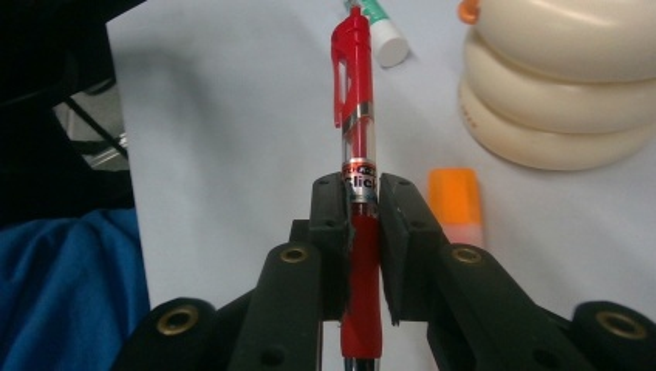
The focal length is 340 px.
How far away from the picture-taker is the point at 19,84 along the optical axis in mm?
301

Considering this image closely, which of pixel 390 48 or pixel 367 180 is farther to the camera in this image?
pixel 390 48

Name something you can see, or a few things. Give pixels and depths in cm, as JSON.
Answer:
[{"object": "thin red pen", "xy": [358, 178], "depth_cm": 8.9}, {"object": "ribbed cream holder", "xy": [556, 93], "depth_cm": 14.1}, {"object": "glossy red pen", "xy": [358, 155], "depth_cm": 9.1}]

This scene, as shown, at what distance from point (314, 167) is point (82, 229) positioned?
7.97 inches

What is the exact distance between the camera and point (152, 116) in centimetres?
30.0

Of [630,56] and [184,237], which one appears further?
[184,237]

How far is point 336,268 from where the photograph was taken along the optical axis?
0.074 metres

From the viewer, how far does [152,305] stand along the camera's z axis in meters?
0.206

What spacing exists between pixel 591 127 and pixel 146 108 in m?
0.329

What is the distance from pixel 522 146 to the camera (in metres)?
0.174

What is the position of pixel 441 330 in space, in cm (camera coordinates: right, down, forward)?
(2.3, 2.9, 6.7)

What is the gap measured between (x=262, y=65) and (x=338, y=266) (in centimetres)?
26.4

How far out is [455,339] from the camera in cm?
6.3

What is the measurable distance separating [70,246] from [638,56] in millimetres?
351

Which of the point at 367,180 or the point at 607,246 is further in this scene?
the point at 607,246

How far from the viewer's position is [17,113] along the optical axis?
0.986ft

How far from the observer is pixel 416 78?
24.9cm

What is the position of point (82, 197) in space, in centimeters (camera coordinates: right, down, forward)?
(-25.2, 1.2, 34.3)
